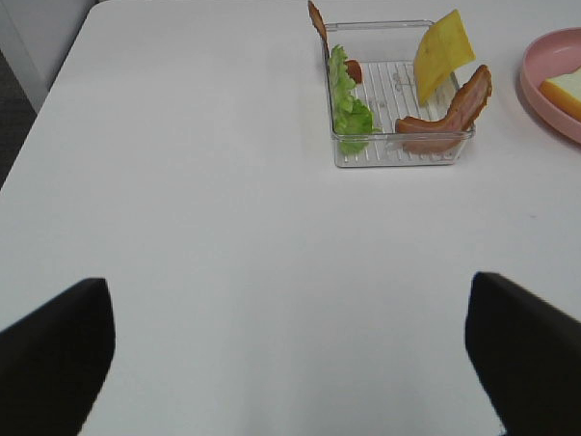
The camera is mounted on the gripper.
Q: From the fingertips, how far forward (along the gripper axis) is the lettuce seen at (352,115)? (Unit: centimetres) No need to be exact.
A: 37 centimetres.
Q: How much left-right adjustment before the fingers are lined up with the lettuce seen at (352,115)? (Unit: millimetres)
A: 69 millimetres to the right.
